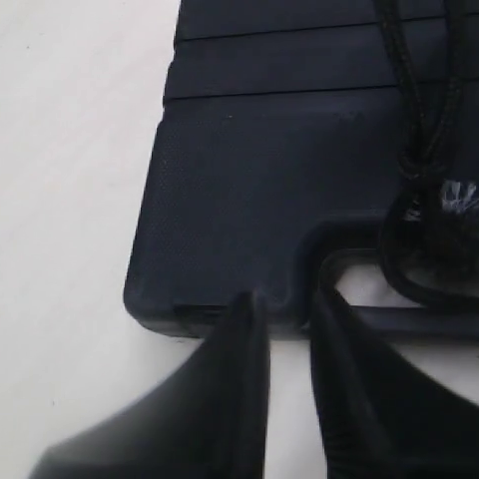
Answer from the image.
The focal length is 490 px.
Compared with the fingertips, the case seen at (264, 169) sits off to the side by 1.0 centimeters left.
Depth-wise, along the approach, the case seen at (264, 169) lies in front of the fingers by 11.3 centimeters.
